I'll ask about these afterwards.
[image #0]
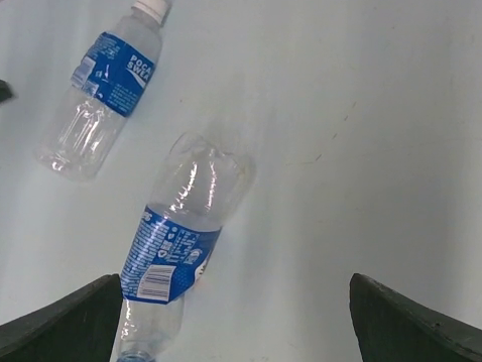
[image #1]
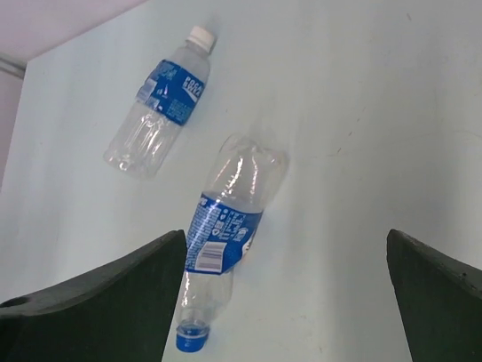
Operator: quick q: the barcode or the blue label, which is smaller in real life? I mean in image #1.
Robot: The barcode
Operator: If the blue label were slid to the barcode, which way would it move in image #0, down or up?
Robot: Down
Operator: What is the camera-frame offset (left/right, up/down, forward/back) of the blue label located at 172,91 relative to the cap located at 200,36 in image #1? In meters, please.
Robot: Left: 0.030 meters, then down: 0.076 meters, then back: 0.015 meters
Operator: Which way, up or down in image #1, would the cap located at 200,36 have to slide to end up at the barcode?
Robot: Down
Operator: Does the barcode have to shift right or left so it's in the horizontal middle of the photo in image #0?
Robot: Right
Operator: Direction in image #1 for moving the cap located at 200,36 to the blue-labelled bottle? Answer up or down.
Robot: Down
